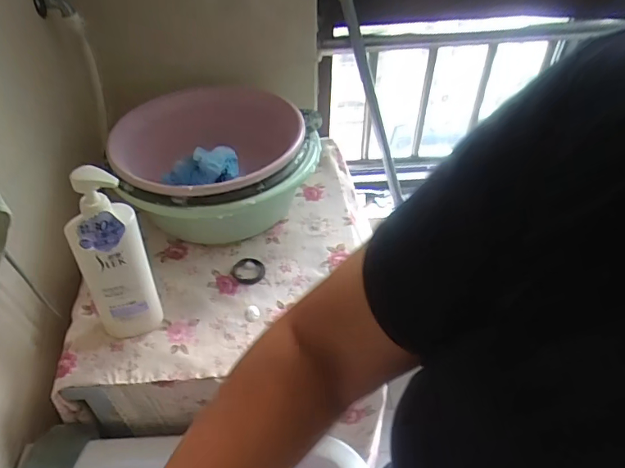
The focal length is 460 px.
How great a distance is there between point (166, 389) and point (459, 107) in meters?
1.081

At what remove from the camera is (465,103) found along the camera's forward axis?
1.314m

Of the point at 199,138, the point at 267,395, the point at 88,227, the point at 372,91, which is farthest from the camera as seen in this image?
the point at 372,91

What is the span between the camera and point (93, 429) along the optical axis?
0.669 metres

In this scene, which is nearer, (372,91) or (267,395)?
(267,395)

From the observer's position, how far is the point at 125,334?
66.7cm

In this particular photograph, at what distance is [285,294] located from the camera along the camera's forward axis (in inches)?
29.15

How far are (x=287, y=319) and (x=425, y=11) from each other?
977 millimetres

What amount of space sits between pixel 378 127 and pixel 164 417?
78.6 centimetres

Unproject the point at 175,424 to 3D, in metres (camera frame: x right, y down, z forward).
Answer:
(-0.209, 0.290, 0.668)

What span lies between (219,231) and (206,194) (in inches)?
3.13

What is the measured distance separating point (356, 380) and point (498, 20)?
106.6 centimetres

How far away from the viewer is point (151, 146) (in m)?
1.002

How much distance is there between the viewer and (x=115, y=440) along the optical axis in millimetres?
633

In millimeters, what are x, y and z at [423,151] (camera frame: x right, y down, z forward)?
(327, -245, 1440)

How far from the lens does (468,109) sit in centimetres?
133.8

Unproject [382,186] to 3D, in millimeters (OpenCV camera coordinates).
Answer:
(201, -135, 1379)

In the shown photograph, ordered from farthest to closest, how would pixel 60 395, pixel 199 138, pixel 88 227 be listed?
pixel 199 138, pixel 60 395, pixel 88 227

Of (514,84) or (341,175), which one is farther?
(514,84)

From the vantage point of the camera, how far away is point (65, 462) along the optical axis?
2.017ft

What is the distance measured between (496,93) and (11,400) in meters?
1.186

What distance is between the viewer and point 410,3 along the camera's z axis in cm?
105.1

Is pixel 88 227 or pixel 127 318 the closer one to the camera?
pixel 88 227
